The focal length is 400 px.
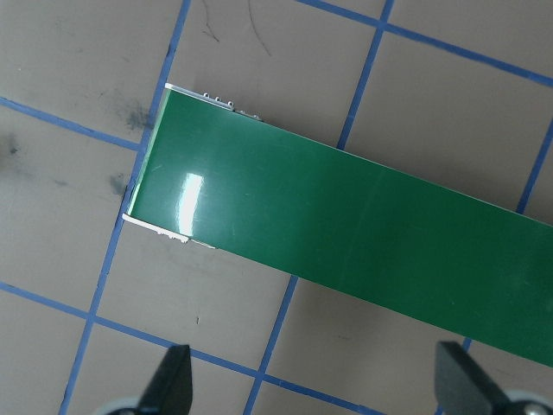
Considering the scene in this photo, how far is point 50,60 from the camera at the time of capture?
1.689 ft

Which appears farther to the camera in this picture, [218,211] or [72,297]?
[72,297]

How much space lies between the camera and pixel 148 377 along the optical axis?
541 millimetres

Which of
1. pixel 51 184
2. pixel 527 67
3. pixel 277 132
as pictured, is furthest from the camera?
pixel 51 184

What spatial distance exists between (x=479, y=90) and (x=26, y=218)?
0.611 m

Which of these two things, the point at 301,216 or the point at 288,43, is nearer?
the point at 301,216

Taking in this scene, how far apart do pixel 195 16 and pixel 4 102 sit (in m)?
0.275

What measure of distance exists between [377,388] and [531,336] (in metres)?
0.200

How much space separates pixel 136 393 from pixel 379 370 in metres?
0.331

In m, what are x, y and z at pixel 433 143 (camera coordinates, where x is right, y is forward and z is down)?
(0.192, 0.505, -0.078)

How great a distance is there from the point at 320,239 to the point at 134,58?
330 millimetres

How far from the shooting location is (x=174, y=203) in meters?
0.453

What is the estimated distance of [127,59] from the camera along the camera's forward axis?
0.511 metres

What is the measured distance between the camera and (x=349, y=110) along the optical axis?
1.659 feet

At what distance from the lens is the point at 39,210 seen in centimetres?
53.0

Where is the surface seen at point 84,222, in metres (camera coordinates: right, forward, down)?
(-0.261, 0.529, 0.023)

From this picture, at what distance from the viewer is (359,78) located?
19.79 inches

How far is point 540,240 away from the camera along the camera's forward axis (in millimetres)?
437

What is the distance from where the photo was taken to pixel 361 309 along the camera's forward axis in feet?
1.716

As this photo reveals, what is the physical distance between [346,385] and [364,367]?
0.108 feet

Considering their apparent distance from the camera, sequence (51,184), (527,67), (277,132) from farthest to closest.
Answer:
(51,184), (527,67), (277,132)

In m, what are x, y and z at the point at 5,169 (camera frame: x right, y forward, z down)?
(-0.366, 0.528, -0.047)

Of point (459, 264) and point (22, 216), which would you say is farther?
point (22, 216)
